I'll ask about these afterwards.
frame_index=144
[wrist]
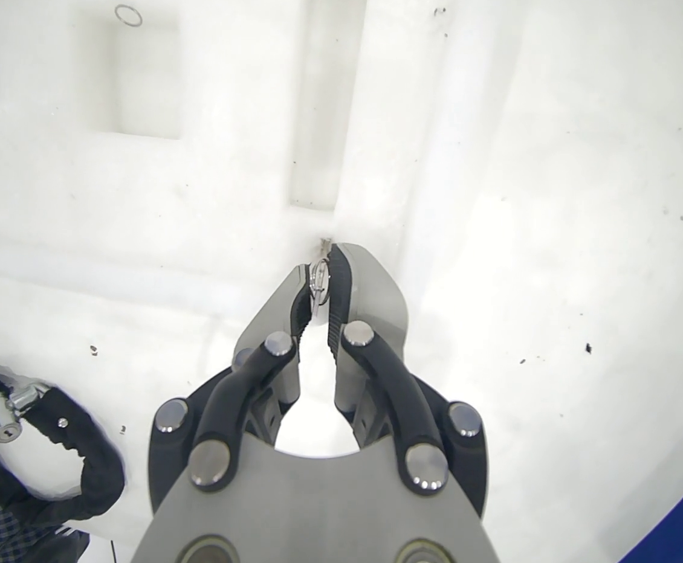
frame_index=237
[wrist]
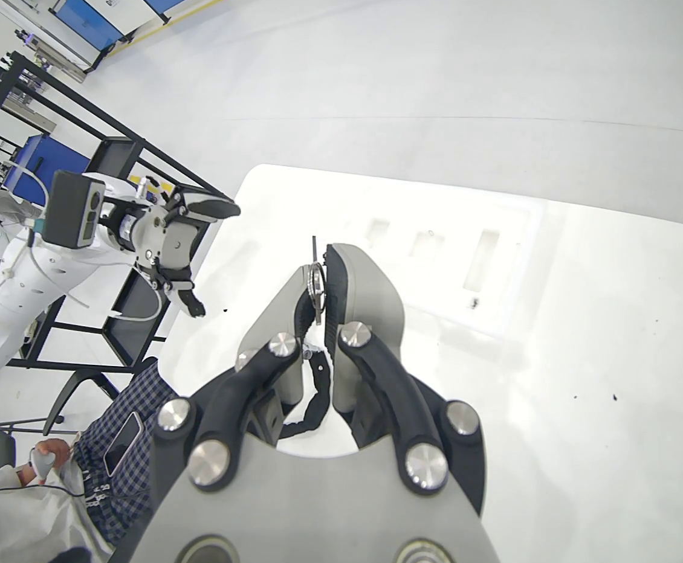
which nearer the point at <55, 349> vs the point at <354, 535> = point at <354, 535>
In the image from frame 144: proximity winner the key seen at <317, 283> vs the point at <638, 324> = key seen at <317, 283>
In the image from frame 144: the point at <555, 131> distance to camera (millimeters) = 139
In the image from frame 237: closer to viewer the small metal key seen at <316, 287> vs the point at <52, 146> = small metal key seen at <316, 287>
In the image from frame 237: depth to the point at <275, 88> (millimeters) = 1838
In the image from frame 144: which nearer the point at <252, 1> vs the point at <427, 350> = point at <252, 1>
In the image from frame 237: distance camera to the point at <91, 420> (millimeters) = 1760
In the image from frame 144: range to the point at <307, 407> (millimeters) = 218
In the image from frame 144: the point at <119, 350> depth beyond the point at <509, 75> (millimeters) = 75
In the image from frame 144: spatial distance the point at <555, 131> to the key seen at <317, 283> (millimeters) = 142
